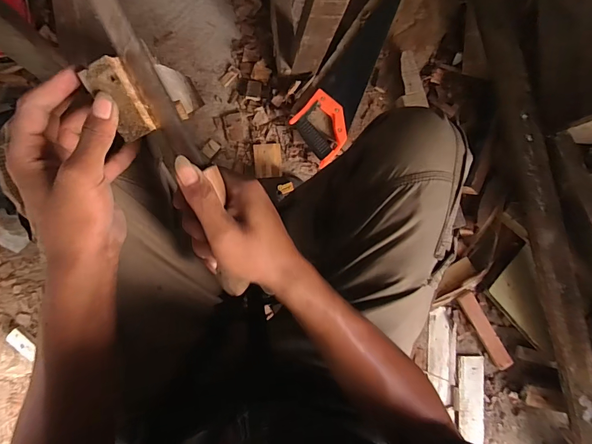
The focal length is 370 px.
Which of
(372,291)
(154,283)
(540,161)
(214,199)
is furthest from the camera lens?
(540,161)

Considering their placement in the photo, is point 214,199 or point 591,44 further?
point 591,44

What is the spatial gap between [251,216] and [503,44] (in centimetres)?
77.2

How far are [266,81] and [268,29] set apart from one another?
0.12 metres

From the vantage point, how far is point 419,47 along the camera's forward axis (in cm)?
84.4

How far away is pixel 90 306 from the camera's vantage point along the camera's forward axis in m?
0.29

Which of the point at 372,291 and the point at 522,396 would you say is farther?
the point at 522,396

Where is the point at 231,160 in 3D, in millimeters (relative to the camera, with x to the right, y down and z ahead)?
(-143, -135, 812)

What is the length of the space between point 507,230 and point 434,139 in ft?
1.90

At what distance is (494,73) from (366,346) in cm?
72.4

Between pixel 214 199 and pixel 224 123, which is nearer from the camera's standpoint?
pixel 214 199

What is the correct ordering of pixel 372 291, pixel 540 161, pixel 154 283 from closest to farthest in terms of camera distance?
pixel 154 283 < pixel 372 291 < pixel 540 161

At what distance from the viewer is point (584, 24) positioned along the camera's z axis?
83.4 cm

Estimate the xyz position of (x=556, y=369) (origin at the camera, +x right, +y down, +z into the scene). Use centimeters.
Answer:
(56.9, 32.3, 80.3)

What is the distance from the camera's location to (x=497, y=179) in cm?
81.1

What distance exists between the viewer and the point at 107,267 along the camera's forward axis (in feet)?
0.96

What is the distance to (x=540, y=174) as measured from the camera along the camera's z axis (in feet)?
2.52

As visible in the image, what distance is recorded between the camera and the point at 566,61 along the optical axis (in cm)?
86.3

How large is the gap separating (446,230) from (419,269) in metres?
0.05

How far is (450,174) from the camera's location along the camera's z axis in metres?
0.40

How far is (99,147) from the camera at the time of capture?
26.5 centimetres

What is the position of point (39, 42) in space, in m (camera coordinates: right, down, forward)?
(-0.443, -0.309, 0.634)

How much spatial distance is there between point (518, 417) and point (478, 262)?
0.37 metres
